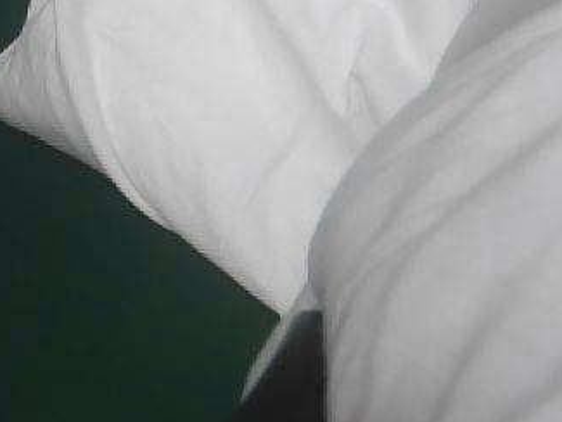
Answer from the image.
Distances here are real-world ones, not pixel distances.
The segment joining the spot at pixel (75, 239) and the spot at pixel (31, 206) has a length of 3 centimeters.
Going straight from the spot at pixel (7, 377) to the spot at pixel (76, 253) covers 7 centimeters.
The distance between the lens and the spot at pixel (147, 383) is 36 centimeters.
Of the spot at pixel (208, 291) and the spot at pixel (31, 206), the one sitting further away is the spot at pixel (31, 206).
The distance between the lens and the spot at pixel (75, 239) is 38 centimeters.
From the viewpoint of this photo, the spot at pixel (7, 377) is 40 centimeters away.
